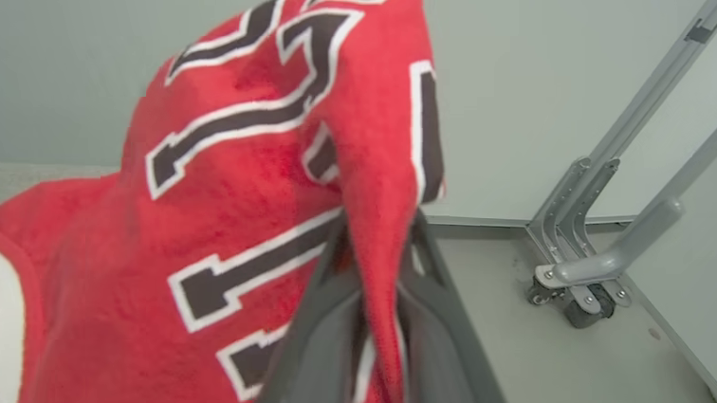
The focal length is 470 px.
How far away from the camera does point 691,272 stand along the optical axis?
2.294 ft

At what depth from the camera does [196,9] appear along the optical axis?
0.483 metres

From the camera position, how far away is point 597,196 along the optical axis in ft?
2.821

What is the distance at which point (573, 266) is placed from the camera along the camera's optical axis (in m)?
0.776

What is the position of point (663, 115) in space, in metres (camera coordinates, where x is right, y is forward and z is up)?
(0.519, 0.752, 0.147)

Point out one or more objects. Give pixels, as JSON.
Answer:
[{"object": "garment", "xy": [142, 328]}]

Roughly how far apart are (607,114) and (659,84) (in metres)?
0.089

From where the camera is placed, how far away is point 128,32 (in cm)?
48.3

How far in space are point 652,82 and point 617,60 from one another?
0.292 feet

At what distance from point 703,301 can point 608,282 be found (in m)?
0.155

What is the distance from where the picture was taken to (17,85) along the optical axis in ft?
1.623

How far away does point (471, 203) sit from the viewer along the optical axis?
803mm

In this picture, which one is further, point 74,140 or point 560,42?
point 560,42

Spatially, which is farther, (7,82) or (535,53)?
(535,53)

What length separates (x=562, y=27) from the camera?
59.9 centimetres

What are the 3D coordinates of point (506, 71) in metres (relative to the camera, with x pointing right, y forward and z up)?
(0.205, 0.628, 0.181)

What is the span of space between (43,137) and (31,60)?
0.094m

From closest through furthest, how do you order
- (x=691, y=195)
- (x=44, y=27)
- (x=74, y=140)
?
(x=44, y=27) < (x=74, y=140) < (x=691, y=195)
